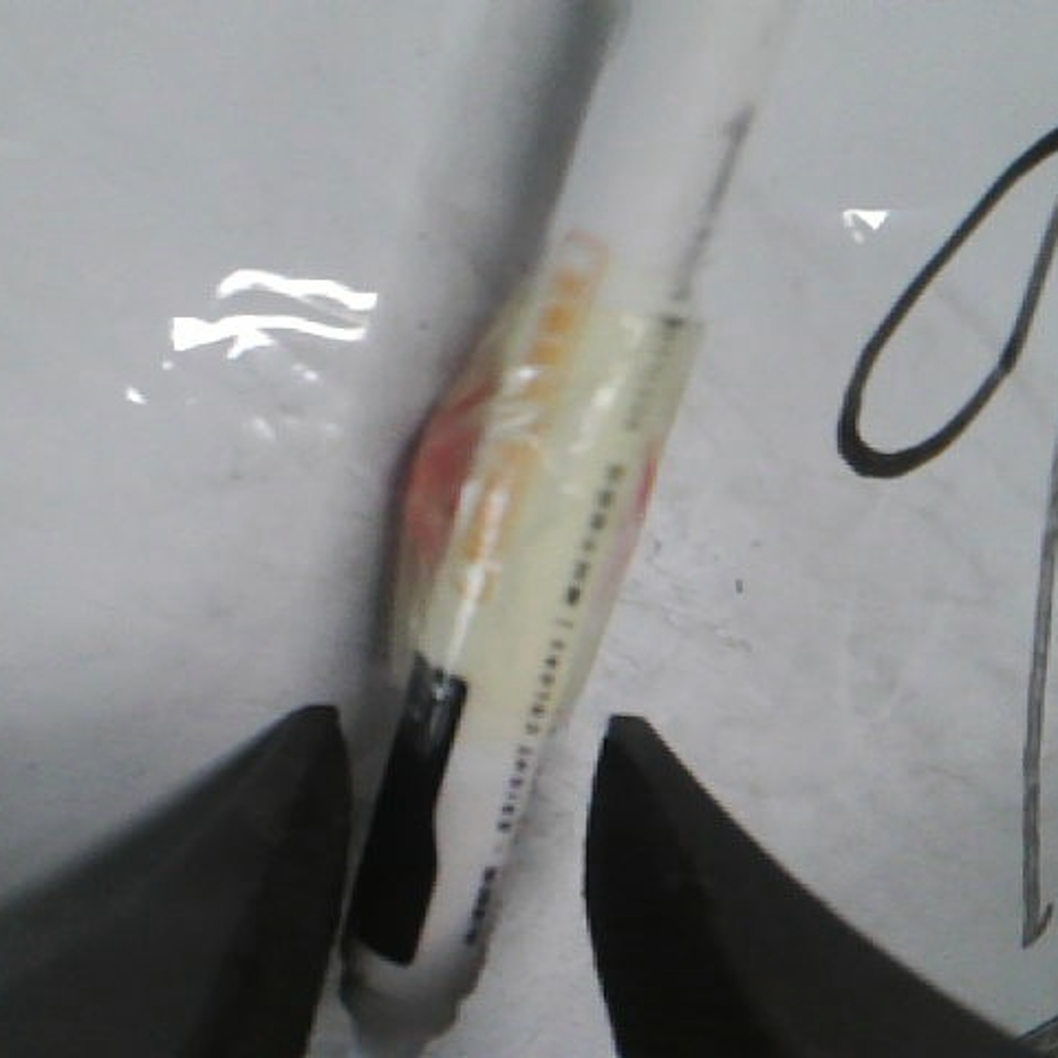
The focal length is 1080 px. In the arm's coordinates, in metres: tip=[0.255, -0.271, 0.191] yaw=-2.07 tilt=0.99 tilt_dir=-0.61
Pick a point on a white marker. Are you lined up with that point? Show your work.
White marker: at (532, 620)
Where the gripper would land if lowered vertically: (465, 794)
Offset right in the image ≈ 0.002 m
Offset up in the image ≈ 0.010 m
Image right, in the arm's axes = (cos(yaw), sin(yaw)) = (cos(-2.07), sin(-2.07)) = (-0.479, -0.878)
Image up, in the arm's axes = (-sin(yaw), cos(yaw)) = (0.878, -0.479)
Move = offset right * image right + offset up * image up = 0.002 * (-0.479, -0.878) + 0.010 * (0.878, -0.479) = (0.008, -0.007) m
New position = tip + move = (0.255, -0.271) + (0.008, -0.007) = (0.263, -0.278) m
Length of the move = sqrt(0.008^2 + (-0.007)^2) = 0.011 m
Lined up (within 0.02 m)? 0.011 < 0.02, so yes
